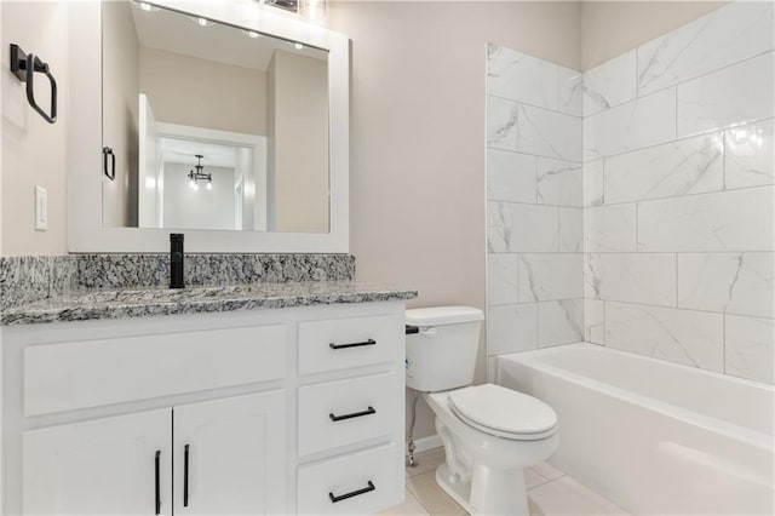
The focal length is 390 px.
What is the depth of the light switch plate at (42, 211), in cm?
102.7
